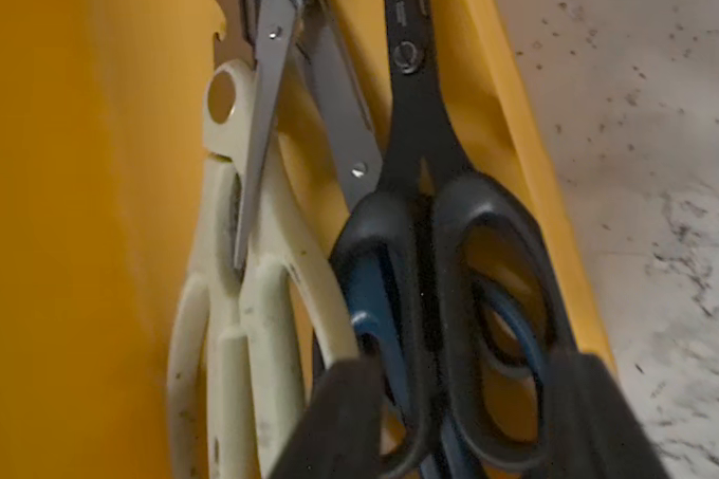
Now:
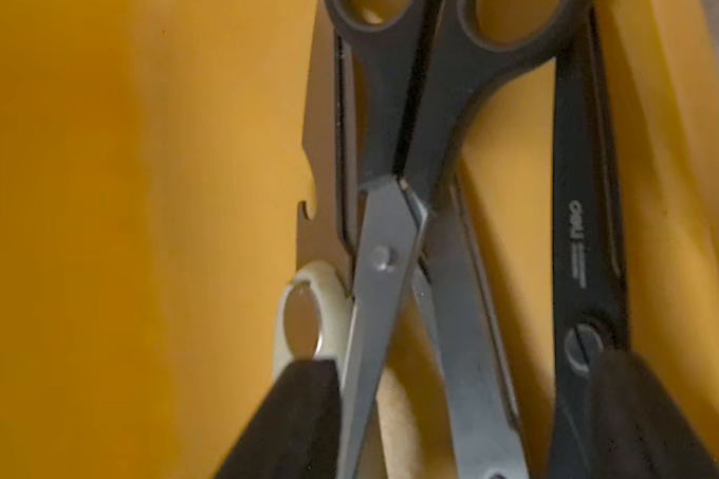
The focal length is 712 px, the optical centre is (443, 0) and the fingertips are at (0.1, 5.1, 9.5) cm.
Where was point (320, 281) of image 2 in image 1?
[233, 67]
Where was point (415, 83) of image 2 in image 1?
out of view
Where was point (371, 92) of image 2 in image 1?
out of view
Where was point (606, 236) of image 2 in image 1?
out of view
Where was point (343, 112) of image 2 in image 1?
out of view
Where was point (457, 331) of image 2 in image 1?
[328, 84]
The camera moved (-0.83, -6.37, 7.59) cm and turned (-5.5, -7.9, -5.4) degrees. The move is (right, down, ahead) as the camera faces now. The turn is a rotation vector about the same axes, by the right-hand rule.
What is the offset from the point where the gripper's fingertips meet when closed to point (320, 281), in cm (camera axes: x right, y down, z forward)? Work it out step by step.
Match in image 1: (233, 67)
Lens distortion: small
With the camera's turn undone = (233, 67) rotated by (5.5, 7.9, 5.4) degrees = (335, -17)
Shift in y = -17 - 281 = -298 px
Pixels from centre = -17 - 0 = -17 px
Depth = (focal length × move down - pixels from centre × move ahead) / shift = (712 × (-6.37) - (-17) × 7.59) / (-298) = (-4535.44 - (-129.03)) / (-298) = -4406.41 / (-298) = 14.8 cm
Right of the camera ≈ -2.6 cm
Down from the camera ≈ 5.4 cm
From the fingertips = (right, down, depth) - fingertips = (-2.6, 5.4, 14.8) - (0.1, 5.1, 9.5) = (-2.7, 0.3, 5.3) cm
Between the fingers? no
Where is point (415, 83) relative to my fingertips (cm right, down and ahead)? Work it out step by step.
Match in image 1: out of view, so can't triangulate
Depth by eye ≈ 15.4 cm
Right of the camera = (x - centre x) × depth / focal length = (415 - 443) × 15.4 / 712 = -0.6 cm
Down from the camera = (y - centre y) × depth / focal length = (83 - 0) × 15.4 / 712 = 1.8 cm
From the fingertips = (right, down, depth) - fingertips = (-0.6, 1.8, 15.4) - (0.1, 5.1, 9.5) = (-0.7, -3.3, 5.9) cm
Between the fingers? no
